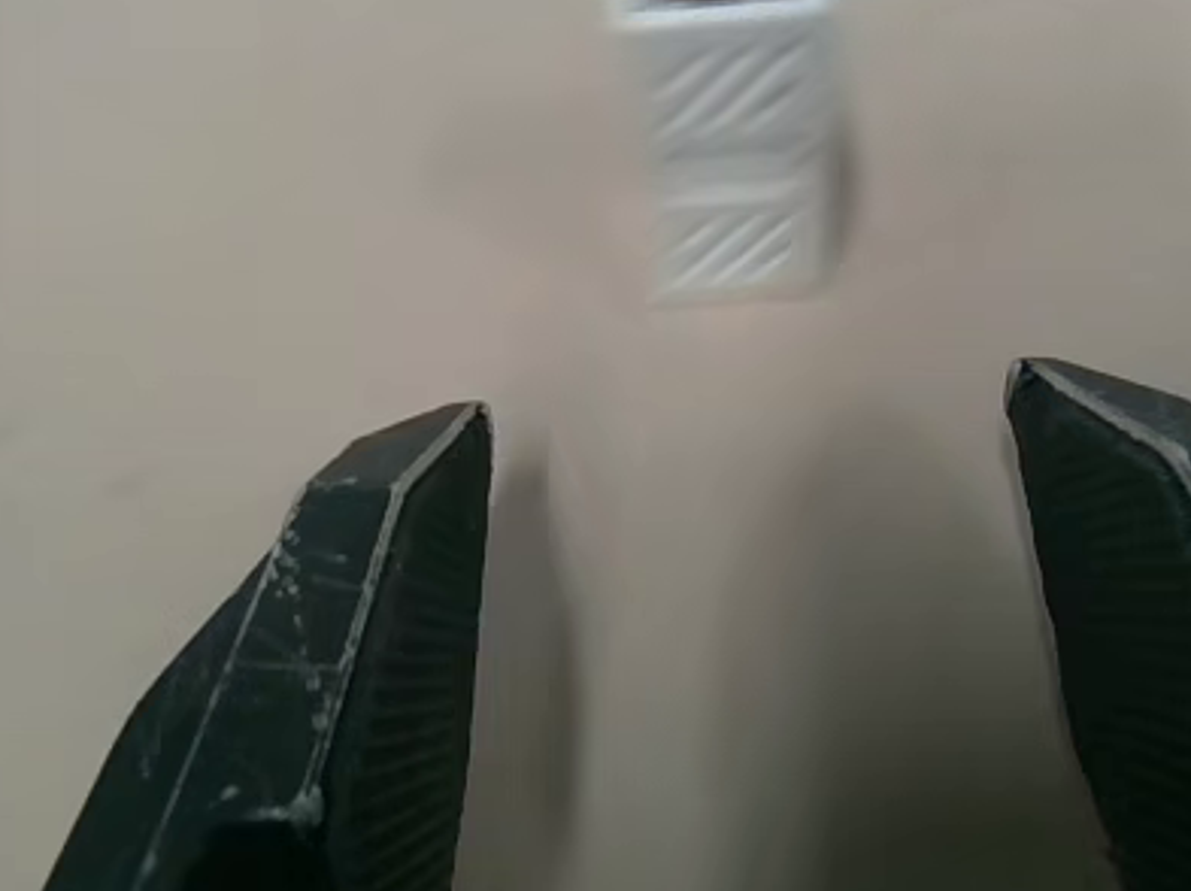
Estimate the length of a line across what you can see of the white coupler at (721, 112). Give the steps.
Real size ~ 1.8 cm
Edges: (647, 119), (843, 102)
Size in the image = sqrt((843 - 647)**2 + (119 - 102)**2) = 197 px
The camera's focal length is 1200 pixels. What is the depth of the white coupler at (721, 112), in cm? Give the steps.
Depth = focal length * real size / size in the image = 1200 * 1.8 / 197 = 11.0 cm
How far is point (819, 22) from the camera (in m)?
0.104
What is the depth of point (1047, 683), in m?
0.095
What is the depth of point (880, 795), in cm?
9.1
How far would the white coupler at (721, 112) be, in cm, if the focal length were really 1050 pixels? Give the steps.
Depth = focal length * real size / size in the image = 1050 * 1.8 / 197 = 9.6 cm
